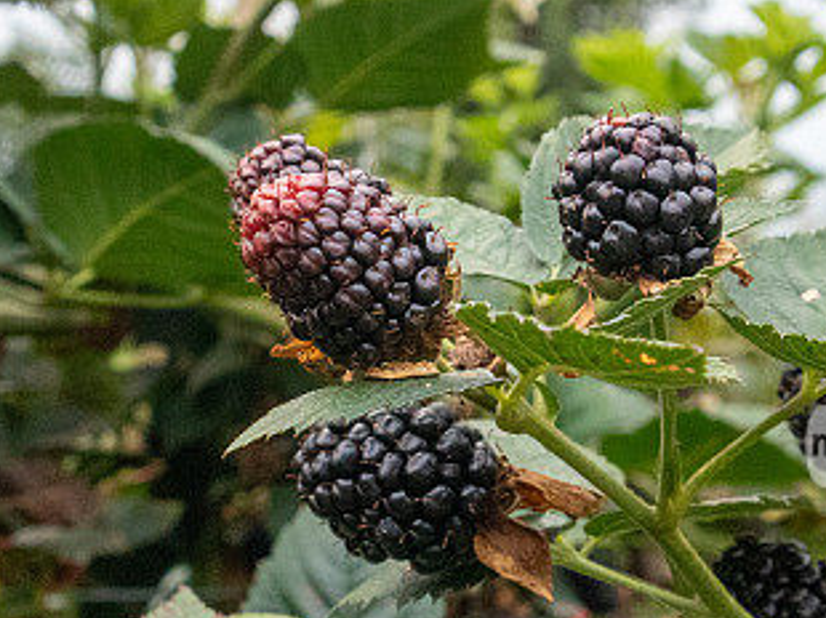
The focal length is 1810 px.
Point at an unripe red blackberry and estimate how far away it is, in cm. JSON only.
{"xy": [350, 267], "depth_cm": 17.2}
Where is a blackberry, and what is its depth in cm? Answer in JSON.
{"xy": [403, 486], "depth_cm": 18.6}
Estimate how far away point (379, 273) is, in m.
0.17
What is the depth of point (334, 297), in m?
0.17
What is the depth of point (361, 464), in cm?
18.9
